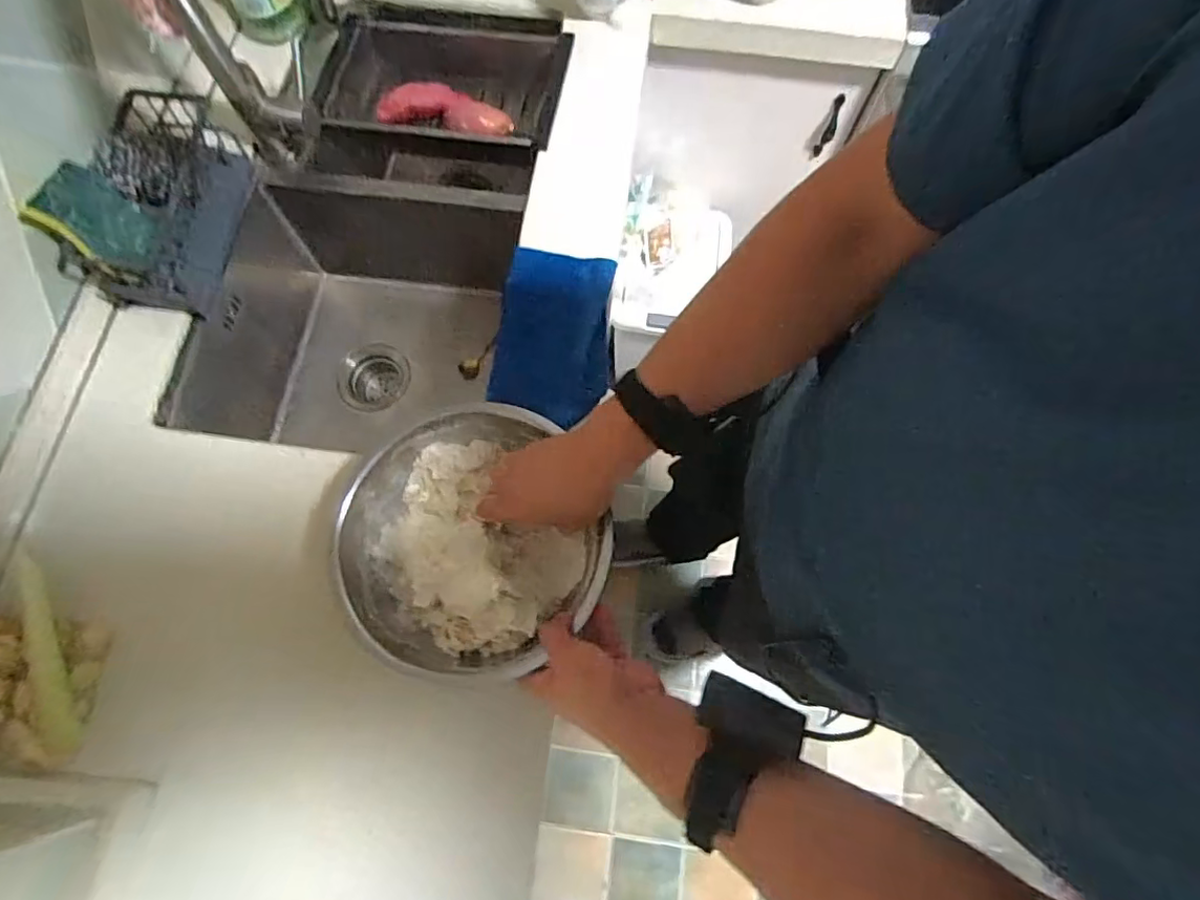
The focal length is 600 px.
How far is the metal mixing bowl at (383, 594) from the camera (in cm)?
57.7
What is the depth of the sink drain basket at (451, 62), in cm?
87.0
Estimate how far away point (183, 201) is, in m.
0.650
